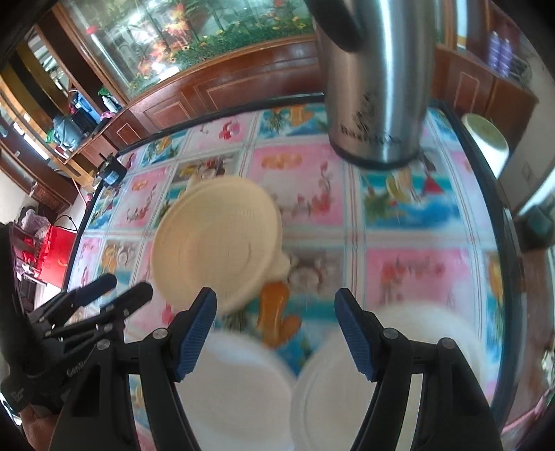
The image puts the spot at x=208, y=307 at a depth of 10.2 centimeters.
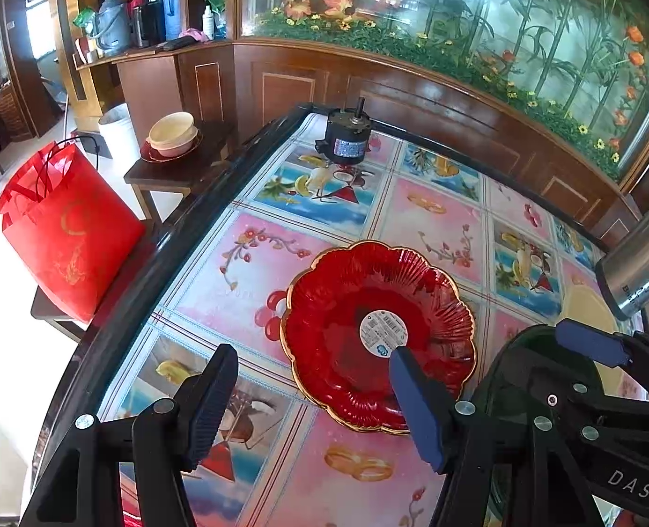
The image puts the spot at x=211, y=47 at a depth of 84.6 centimeters.
